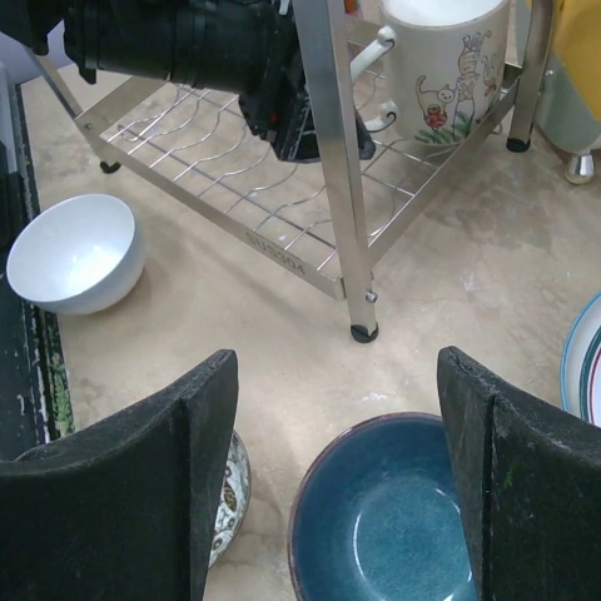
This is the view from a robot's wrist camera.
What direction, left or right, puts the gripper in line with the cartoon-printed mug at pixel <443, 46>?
right
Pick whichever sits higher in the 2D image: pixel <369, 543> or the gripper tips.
the gripper tips
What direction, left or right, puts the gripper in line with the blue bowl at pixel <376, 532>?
right
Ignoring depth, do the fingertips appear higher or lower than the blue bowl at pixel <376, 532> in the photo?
higher
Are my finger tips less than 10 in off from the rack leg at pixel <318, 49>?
yes
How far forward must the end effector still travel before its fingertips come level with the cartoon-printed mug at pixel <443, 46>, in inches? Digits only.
11.7
